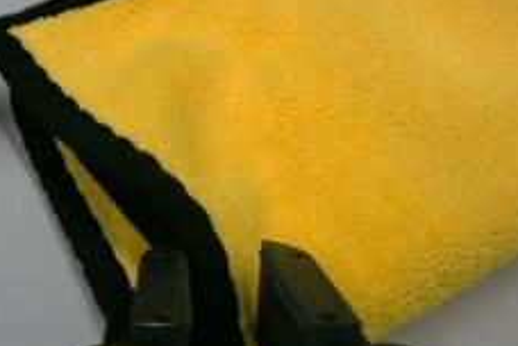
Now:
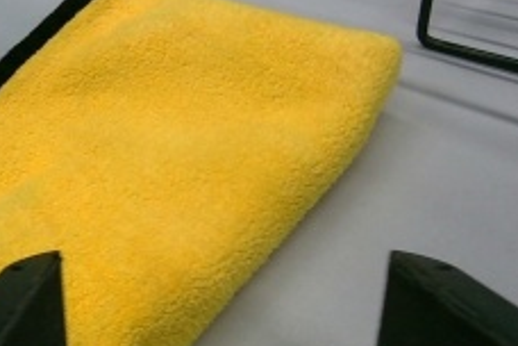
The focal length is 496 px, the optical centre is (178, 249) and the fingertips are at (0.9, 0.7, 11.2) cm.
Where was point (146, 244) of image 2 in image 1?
[404, 190]
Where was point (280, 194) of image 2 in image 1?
out of view
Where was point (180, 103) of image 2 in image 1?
[479, 23]
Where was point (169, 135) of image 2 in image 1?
[456, 60]
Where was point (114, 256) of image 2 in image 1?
[364, 194]
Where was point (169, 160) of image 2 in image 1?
[451, 94]
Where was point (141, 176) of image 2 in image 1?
[414, 102]
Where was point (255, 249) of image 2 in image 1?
out of view
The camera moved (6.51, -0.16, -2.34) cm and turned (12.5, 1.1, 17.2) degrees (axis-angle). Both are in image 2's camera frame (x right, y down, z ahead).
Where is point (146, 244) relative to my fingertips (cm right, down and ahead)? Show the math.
In image 1: (404, 190)
Lens distortion: small
With the camera's turn undone = (404, 190) rotated by (-12.5, -1.1, -17.2) degrees = (378, 236)
Disparity in x = 378 - 146 = 232 px
Pixels from centre = 378 - 178 = 200 px
Depth = (focal length * move right - pixels from centre * move ahead) / disparity = (496 * 6.51 - 200 * (-2.34)) / 232 = (3228.96 - (-468)) / 232 = 3696.96 / 232 = 15.9 cm
Right of the camera = (x - centre x) * depth / focal length = (146 - 178) * 15.9 / 496 = -1.0 cm
Down from the camera = (y - centre y) * depth / focal length = (244 - 249) * 15.9 / 496 = -0.2 cm
Offset = (right, down, depth) - fingertips = (-1.0, -0.2, 15.9) - (0.9, 0.7, 11.2) = (-1.9, -0.9, 4.7) cm
Would the fingertips close on that exact spot? no
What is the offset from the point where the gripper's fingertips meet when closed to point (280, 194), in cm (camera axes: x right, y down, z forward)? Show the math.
In image 1: out of view, so can't triangulate
Depth ≈ 15.4 cm
Right of the camera = (x - centre x) * depth / focal length = (280 - 178) * 15.4 / 496 = 3.2 cm
Down from the camera = (y - centre y) * depth / focal length = (194 - 249) * 15.4 / 496 = -1.7 cm
Offset = (right, down, depth) - fingertips = (3.2, -1.7, 15.4) - (0.9, 0.7, 11.2) = (2.3, -2.4, 4.2) cm
Would the fingertips close on that exact spot? no
